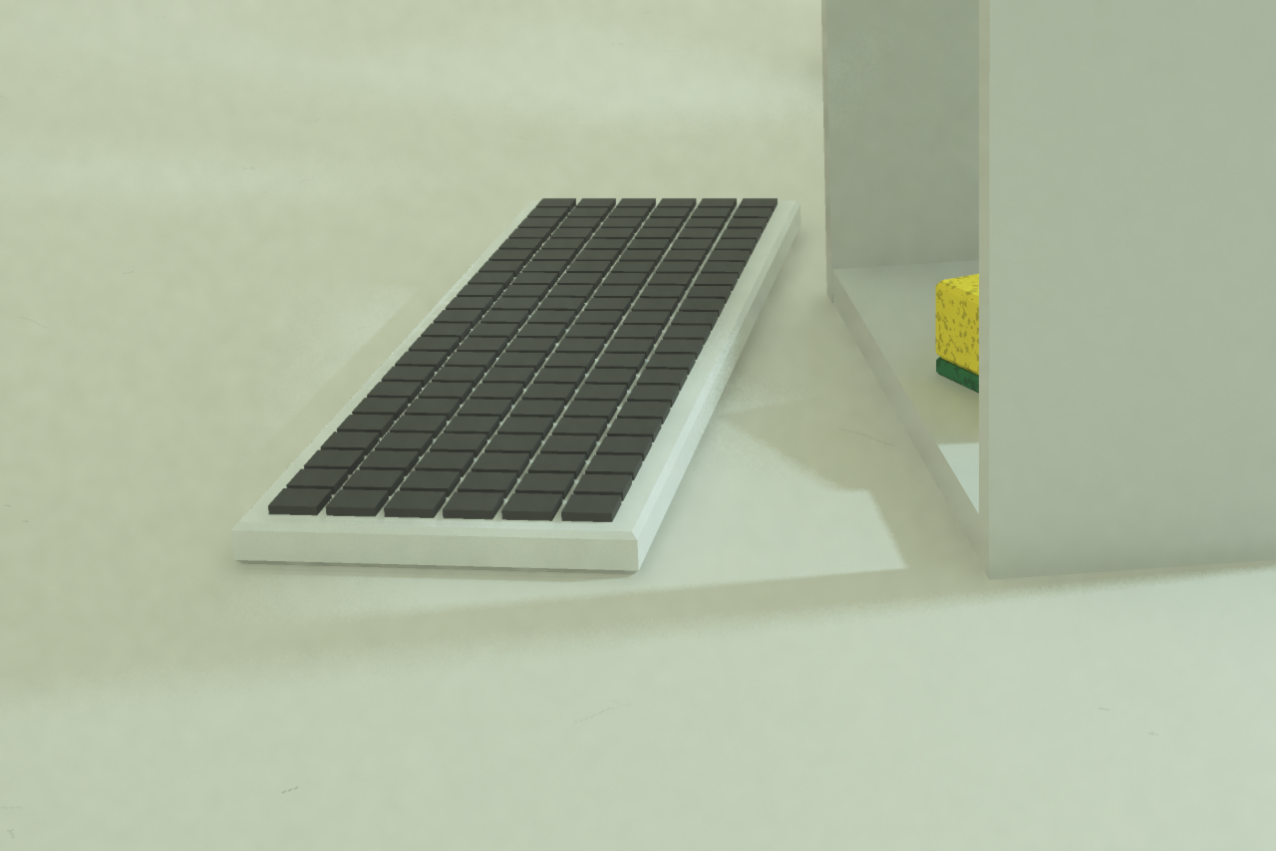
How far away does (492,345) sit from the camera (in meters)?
0.959

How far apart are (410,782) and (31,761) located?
0.343 feet

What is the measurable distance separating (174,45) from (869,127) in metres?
0.835

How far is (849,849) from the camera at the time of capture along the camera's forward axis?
604 mm

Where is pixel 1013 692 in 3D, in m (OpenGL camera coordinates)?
(0.102, -0.072, -0.684)

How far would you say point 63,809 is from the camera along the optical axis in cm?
64.1

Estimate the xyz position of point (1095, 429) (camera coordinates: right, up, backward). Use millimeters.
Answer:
(135, -1, -748)

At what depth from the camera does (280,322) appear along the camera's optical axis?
1065mm

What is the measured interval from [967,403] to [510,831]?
1.029 feet

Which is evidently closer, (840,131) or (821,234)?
(840,131)

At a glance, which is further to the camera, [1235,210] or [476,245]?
[476,245]

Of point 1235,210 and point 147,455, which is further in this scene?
point 147,455

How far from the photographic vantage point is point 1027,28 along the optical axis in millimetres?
709

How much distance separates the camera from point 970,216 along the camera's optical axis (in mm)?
1050

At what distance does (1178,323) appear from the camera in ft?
2.428

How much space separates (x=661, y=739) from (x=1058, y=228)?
0.628 ft

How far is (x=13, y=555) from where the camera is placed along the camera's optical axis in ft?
2.676
